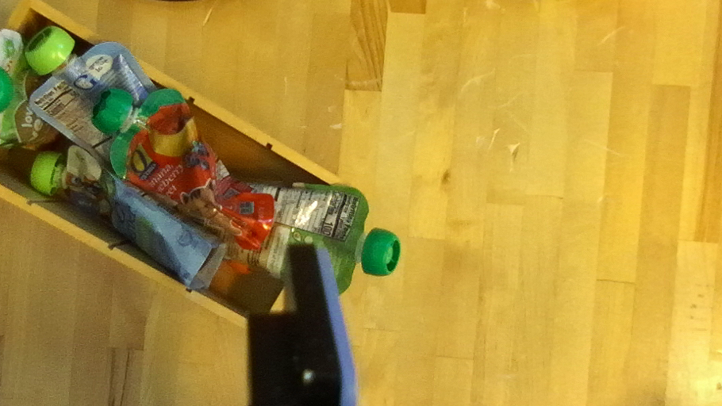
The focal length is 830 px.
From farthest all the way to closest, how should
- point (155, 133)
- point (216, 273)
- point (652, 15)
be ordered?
point (652, 15)
point (216, 273)
point (155, 133)

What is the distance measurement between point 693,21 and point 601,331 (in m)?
0.240

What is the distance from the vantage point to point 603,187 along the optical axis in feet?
2.174

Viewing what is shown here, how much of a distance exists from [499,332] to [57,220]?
0.340 meters

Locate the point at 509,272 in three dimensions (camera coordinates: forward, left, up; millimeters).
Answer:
(659, -110, -53)

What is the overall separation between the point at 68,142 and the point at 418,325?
300 millimetres

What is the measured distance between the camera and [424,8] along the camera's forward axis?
65.2cm

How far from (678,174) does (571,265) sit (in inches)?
4.04

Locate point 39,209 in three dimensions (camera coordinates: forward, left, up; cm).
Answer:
(53.6, 21.6, -0.5)

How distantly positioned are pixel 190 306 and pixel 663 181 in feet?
1.209

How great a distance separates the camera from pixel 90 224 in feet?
1.864

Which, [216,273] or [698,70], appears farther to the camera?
[698,70]

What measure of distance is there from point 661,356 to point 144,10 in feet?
1.550

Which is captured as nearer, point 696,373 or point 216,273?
point 216,273

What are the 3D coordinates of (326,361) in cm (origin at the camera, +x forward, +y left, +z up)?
(11.2, 0.5, -2.1)

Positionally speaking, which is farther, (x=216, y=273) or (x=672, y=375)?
(x=672, y=375)

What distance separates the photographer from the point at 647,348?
2.187 ft

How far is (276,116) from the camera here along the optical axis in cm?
64.5

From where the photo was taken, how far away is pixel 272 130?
0.645m

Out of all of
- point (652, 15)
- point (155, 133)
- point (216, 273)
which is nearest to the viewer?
point (155, 133)

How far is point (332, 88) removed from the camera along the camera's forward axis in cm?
64.8

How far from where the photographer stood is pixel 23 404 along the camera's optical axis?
634 millimetres

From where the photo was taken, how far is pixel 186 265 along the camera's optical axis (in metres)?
0.553
